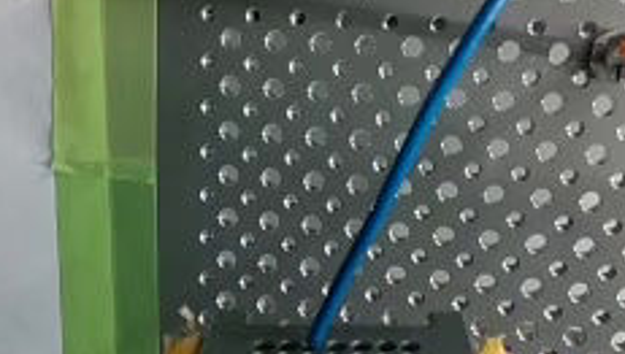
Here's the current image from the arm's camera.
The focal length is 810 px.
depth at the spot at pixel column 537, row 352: 14 in
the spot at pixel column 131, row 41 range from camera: 15 in
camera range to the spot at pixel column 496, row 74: 14 in
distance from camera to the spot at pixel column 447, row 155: 14 in
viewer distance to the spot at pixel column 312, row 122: 14 in
